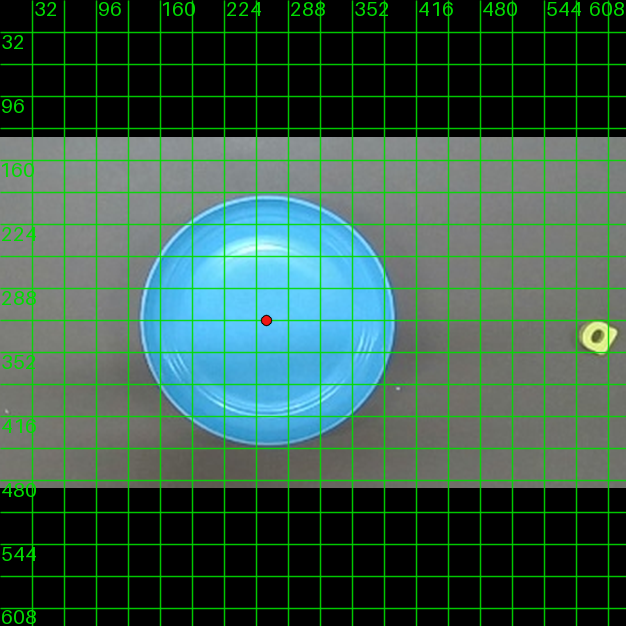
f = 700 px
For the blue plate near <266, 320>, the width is 8 inches.
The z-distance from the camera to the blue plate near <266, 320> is 22 inches.
